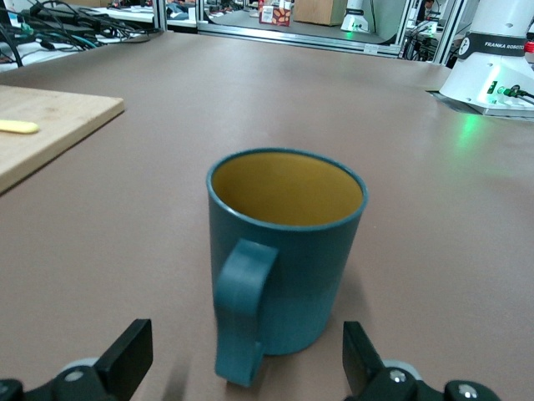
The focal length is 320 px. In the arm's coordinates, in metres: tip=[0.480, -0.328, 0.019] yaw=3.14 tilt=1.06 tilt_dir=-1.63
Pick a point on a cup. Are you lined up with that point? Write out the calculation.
Cup: at (286, 206)
Spot straight below the gripper: (249, 326)
Gap right in the picture ≈ 0.020 m
Gap up in the picture ≈ 0.071 m
Picture right, in the arm's axes = (cos(yaw), sin(yaw)) = (cos(3.14), sin(3.14)) = (-1.000, 0.002)
Picture up, in the arm's axes = (-sin(yaw), cos(yaw)) = (-0.002, -1.000)
Move = gap right · picture right + gap up · picture up = 0.020 · (-1.000, 0.002) + 0.071 · (-0.002, -1.000) = (-0.020, -0.071) m
New position = tip + move = (0.480, -0.328) + (-0.020, -0.071) = (0.460, -0.399) m
Length of the move = √((-0.020)² + (-0.071)²) = 0.074 m
Lined up (within 0.02 m)? 0.074 ≥ 0.02, so no
